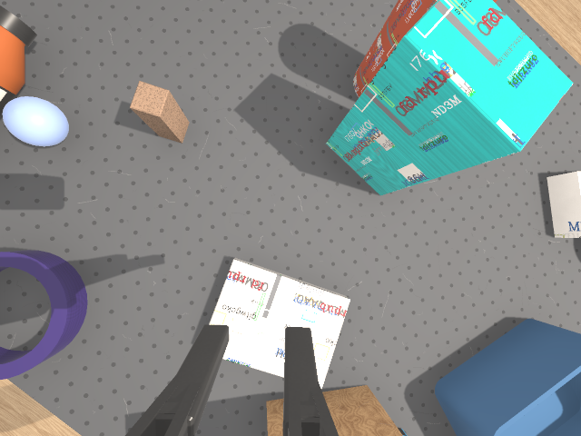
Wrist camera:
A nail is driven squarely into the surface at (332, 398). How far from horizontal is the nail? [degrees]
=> 0
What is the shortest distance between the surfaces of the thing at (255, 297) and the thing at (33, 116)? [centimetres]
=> 18.3
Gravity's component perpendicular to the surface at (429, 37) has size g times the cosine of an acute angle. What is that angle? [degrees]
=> 0
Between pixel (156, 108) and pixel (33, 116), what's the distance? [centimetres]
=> 10.2
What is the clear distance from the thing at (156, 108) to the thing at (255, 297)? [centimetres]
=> 12.3
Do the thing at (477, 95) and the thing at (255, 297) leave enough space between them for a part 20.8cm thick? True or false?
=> false
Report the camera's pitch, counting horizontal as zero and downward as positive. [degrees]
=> 82
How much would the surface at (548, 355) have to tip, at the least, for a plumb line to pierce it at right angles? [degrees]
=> 90
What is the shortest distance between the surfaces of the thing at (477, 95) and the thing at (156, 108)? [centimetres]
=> 13.9
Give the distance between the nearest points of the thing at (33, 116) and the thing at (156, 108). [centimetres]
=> 7.1
